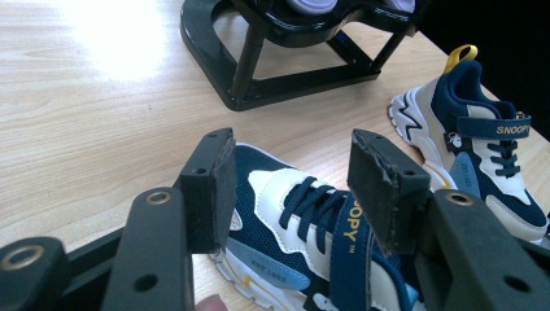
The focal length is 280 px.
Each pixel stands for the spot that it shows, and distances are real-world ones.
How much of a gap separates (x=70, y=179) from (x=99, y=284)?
0.176m

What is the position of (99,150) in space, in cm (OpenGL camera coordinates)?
(-13.7, 0.3, -22.0)

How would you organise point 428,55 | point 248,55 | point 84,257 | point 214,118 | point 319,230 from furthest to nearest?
1. point 428,55
2. point 214,118
3. point 248,55
4. point 319,230
5. point 84,257

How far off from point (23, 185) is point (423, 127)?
15.22 inches

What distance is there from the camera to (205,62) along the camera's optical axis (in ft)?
1.001

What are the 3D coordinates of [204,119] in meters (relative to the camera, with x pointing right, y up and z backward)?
(-0.067, 0.034, -0.274)

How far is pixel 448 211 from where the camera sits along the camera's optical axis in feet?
0.216

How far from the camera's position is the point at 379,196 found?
87 millimetres

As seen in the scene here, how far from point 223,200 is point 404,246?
0.056 metres

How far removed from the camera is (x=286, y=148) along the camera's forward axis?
28.7cm

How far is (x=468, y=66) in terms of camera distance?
313 millimetres

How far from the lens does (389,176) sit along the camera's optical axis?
81mm

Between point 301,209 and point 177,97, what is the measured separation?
178mm

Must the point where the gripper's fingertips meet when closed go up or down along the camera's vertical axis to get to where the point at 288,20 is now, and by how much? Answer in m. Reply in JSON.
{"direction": "up", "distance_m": 0.116}

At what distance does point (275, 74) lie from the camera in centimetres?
35.4

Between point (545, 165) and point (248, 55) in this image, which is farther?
point (545, 165)

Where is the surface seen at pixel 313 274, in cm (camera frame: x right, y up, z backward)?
(2.3, -7.1, -16.5)

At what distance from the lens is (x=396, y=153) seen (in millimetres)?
89

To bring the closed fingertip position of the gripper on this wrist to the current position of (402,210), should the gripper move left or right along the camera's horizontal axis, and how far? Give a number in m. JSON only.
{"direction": "right", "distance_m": 0.026}

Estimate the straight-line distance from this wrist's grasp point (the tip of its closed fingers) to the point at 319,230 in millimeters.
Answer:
67

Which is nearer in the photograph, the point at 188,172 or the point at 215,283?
the point at 188,172

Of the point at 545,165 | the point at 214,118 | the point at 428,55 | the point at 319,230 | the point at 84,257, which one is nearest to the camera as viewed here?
the point at 84,257

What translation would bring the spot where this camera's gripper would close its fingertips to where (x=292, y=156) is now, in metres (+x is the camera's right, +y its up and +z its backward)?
(0.008, 0.005, -0.172)

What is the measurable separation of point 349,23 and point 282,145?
35.4 centimetres

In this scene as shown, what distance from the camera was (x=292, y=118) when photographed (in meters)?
0.317

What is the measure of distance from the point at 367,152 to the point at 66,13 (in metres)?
0.354

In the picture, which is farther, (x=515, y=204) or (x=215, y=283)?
(x=515, y=204)
